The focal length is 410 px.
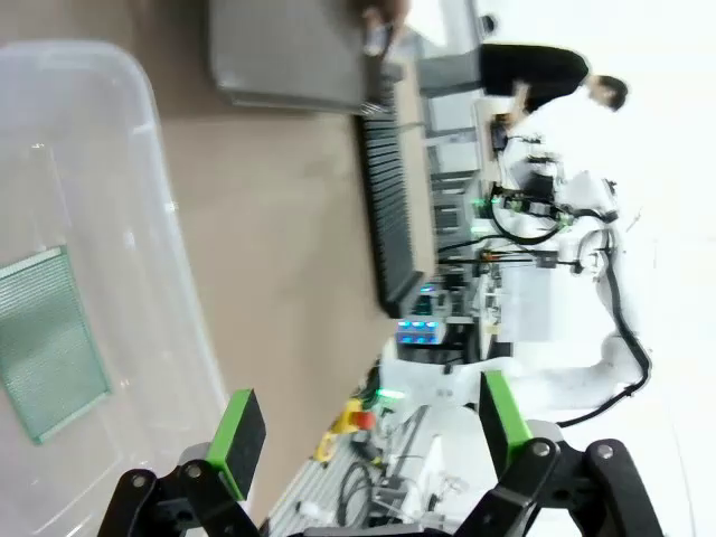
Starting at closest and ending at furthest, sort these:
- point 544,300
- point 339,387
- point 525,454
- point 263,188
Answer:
point 525,454, point 263,188, point 339,387, point 544,300

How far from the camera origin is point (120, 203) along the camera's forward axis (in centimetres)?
23.0

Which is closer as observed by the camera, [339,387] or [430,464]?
[339,387]

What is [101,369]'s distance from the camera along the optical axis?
0.852ft

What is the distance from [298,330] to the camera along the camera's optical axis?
516 mm

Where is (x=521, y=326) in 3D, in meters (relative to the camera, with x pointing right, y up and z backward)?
(1.174, -0.370, -2.731)

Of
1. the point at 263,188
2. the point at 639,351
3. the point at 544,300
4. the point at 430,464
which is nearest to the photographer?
the point at 263,188

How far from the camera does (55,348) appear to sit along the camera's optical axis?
0.224 meters

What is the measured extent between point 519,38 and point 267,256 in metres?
3.958

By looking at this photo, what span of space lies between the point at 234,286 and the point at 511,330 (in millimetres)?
2704

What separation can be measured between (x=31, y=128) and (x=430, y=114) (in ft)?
13.173

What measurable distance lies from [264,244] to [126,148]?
24.8 centimetres

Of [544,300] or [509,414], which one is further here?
[544,300]

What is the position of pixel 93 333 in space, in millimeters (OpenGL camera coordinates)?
(-197, -44, -255)

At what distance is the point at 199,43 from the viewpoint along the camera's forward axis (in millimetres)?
339

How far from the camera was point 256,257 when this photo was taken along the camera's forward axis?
1.449 feet

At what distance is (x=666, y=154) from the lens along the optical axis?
3076mm

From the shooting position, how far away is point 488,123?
7.773 feet

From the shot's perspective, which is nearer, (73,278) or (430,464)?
(73,278)

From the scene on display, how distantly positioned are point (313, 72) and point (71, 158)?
32.0cm

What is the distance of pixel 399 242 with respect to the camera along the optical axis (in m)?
0.804

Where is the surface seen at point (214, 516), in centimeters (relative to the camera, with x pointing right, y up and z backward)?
(-3.4, -5.7, -7.9)

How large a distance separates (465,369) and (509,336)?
1.984 metres
